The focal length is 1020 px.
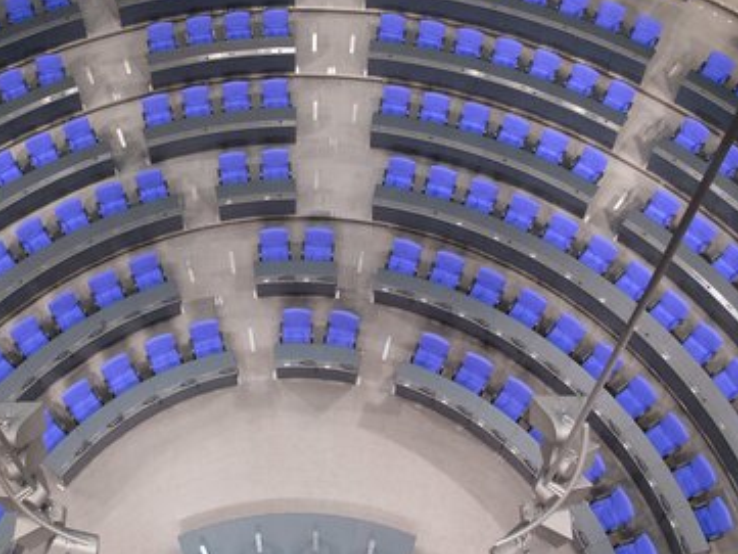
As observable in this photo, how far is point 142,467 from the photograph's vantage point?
1576cm

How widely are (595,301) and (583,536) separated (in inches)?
147

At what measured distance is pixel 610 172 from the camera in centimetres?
1835

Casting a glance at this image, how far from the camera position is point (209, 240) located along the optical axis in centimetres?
1759

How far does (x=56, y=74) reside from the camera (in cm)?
1792

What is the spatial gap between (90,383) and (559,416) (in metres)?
8.61

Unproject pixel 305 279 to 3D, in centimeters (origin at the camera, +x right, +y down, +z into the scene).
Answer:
(-106, 3, 1670)

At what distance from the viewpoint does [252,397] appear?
16.4 metres

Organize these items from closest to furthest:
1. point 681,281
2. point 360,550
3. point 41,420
point 41,420, point 360,550, point 681,281

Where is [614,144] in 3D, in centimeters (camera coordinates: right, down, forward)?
(434, -238, 1849)

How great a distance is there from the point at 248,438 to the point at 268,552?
2222mm

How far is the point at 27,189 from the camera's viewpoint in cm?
1696

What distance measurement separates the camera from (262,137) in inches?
722

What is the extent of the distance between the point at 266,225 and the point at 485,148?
159 inches

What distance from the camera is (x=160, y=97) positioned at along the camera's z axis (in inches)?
706

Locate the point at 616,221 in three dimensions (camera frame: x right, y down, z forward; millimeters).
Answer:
(4189, -953, 17750)

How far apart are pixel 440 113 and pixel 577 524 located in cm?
740

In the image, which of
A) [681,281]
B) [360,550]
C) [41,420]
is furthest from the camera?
[681,281]

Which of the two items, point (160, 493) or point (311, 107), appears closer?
point (160, 493)

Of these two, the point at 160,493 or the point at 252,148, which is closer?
the point at 160,493

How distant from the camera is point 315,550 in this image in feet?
47.3

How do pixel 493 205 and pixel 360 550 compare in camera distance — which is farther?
pixel 493 205

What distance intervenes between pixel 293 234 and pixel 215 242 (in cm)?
136
